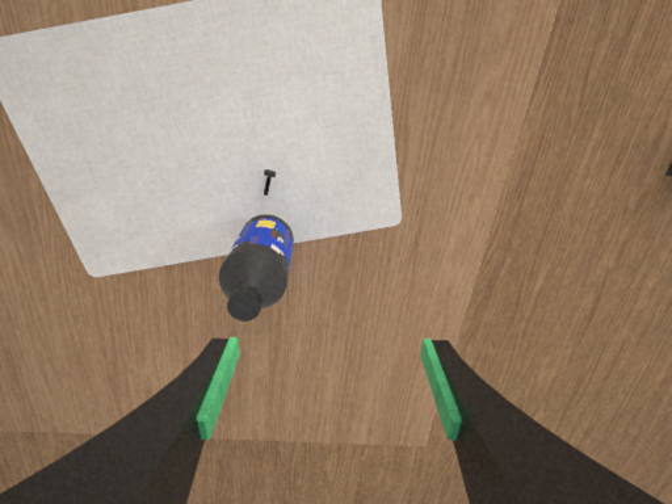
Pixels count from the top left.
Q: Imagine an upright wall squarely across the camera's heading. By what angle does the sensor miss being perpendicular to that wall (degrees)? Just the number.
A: 24
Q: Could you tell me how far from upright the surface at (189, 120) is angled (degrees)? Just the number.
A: 90
